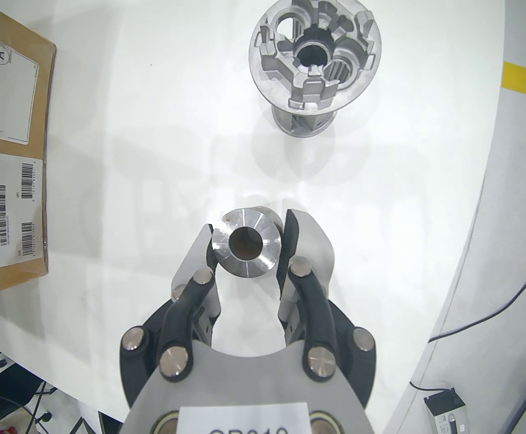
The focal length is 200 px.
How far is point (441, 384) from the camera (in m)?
0.642
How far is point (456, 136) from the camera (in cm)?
12.6
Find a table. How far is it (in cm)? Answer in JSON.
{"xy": [144, 123], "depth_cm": 15.7}
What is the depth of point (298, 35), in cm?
8.2
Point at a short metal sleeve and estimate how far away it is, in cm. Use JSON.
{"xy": [246, 245], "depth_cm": 11.1}
